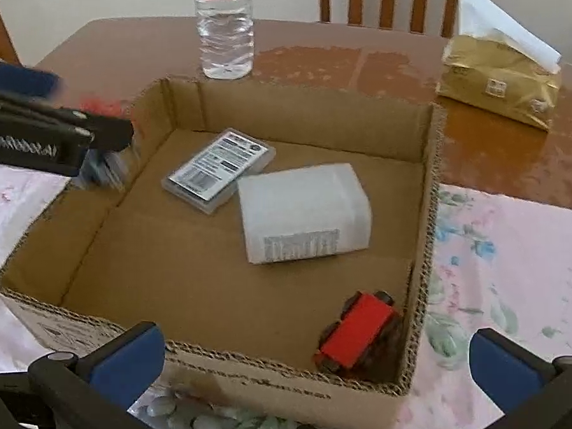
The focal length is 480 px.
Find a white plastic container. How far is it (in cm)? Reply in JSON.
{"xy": [300, 212], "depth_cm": 30.9}
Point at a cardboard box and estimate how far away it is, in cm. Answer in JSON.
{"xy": [106, 261], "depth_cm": 33.2}
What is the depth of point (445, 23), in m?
1.118
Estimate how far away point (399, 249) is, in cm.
33.5
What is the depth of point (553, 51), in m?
0.385
